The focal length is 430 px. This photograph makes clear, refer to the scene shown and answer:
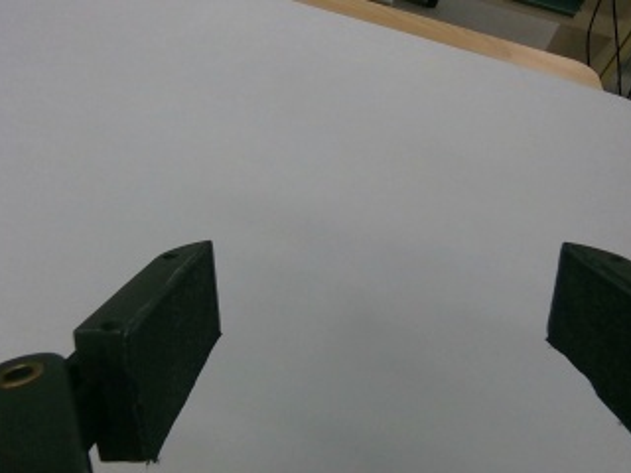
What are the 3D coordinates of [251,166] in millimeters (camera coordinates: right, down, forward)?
(-33, -37, 228)

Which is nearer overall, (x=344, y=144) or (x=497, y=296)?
(x=497, y=296)

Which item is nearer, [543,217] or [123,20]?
[543,217]

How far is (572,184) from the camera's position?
9.87 inches

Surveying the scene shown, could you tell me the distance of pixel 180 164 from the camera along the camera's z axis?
0.223 metres

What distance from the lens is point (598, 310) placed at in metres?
0.081

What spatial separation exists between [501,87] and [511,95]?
0.011 metres

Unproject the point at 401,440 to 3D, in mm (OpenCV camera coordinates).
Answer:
(30, 72, 149)

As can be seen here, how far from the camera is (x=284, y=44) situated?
31.4 cm

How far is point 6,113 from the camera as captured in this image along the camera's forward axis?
234 millimetres

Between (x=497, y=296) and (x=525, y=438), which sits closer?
(x=525, y=438)

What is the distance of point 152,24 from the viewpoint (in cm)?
30.9

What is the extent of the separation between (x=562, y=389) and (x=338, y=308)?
9.8 cm

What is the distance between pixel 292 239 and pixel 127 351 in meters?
0.139

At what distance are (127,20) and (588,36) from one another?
125.7 cm

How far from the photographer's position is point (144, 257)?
0.610ft

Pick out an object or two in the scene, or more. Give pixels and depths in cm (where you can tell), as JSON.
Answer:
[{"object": "plain white worktop", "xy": [344, 168], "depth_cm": 23.5}, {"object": "pale wooden edge strip", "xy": [480, 46]}]

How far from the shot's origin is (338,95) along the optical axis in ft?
0.916
